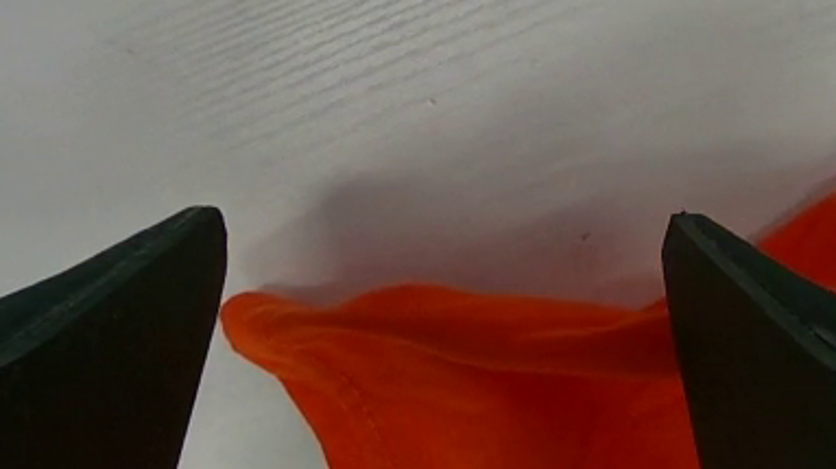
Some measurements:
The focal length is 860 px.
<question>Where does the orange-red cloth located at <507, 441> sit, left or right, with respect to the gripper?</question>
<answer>Right.</answer>
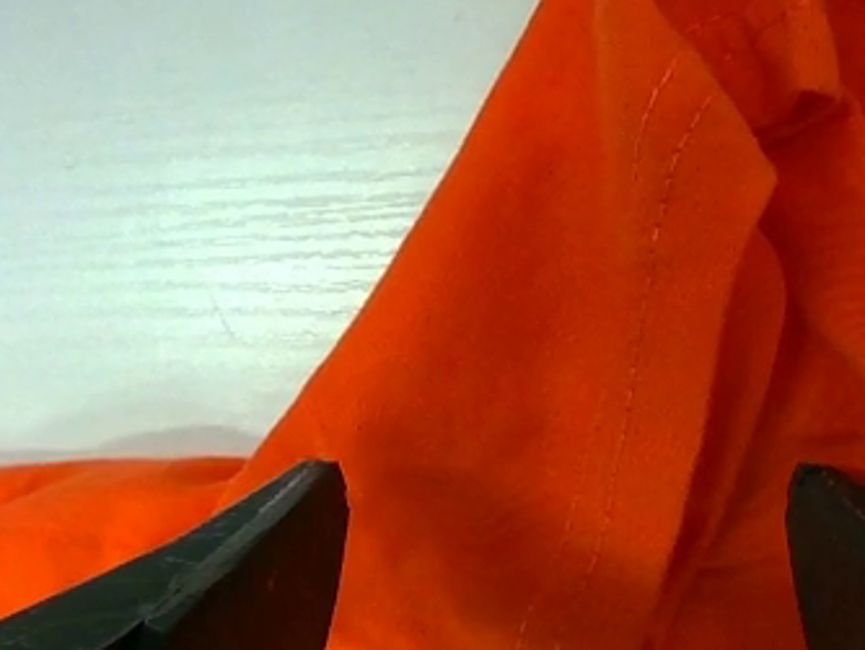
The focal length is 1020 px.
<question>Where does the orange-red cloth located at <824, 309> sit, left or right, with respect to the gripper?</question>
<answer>Right.</answer>
